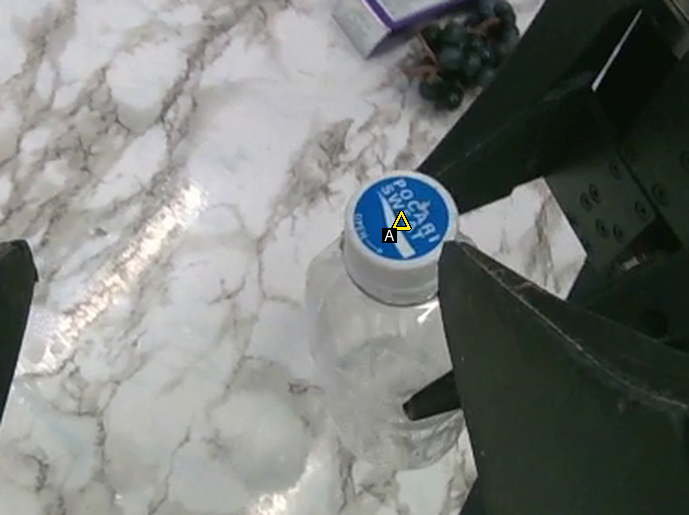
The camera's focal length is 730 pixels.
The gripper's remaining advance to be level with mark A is 29 millimeters.
